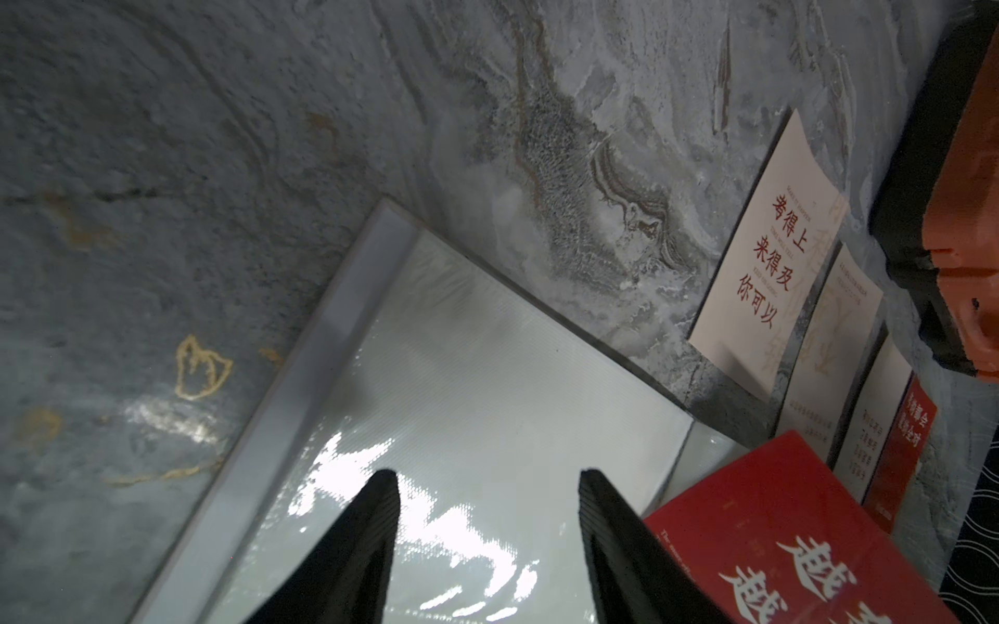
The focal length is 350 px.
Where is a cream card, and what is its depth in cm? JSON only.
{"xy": [789, 226], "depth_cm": 22.2}
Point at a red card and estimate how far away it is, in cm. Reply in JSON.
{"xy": [768, 534], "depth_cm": 16.2}
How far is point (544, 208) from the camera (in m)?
0.141
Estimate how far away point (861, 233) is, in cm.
26.7
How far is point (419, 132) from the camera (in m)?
0.117
